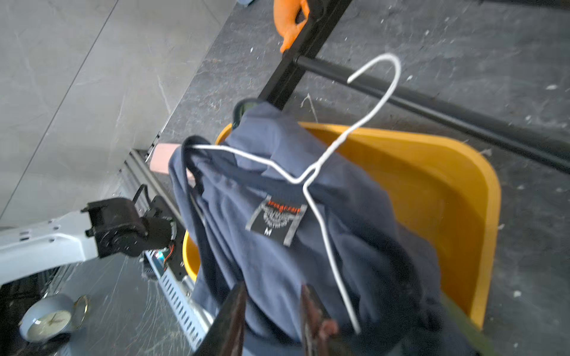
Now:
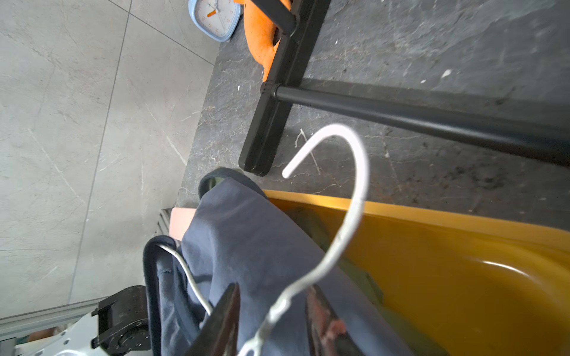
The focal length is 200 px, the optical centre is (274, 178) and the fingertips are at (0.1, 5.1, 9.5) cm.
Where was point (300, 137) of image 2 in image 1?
[306, 100]
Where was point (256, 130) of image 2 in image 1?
[274, 84]
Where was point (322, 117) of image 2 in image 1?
[327, 88]
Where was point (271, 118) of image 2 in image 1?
[287, 79]
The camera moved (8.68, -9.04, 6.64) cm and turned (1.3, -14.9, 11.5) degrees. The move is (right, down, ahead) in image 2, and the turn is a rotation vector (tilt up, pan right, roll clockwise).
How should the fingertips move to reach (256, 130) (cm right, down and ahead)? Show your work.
Same point in image 1: (274, 84)
Lens distortion: small
Corrected for the turn = (274, 84) rotated by (-1.3, 14.9, -11.5) degrees = (308, 84)
Parallax in x = 308 - 256 = 52 px
Pixels from centre = 308 - 274 = 34 px
Depth = (focal length * move right - pixels from centre * move ahead) / parallax = (200 * 8.68 - 34 * 6.64) / 52 = (1736 - 225.76) / 52 = 1510.24 / 52 = 29.0 cm
Right of the camera ≈ -2.7 cm
Down from the camera ≈ -6.5 cm
Offset = (right, down, depth) - fingertips = (-2.7, -6.5, 29.0) - (0.1, 5.1, 9.5) = (-2.8, -11.6, 19.5) cm
Would closing now pinch that exact spot? no
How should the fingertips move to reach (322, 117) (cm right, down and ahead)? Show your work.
Same point in image 1: (327, 88)
Lens distortion: small, but non-square pixels can throw off triangulation
Estimated depth ≈ 25.2 cm
Right of the camera ≈ 6.0 cm
Down from the camera ≈ -7.2 cm
Offset = (right, down, depth) - fingertips = (6.0, -7.2, 25.2) - (0.1, 5.1, 9.5) = (5.9, -12.3, 15.7) cm
Would closing now pinch that exact spot? no
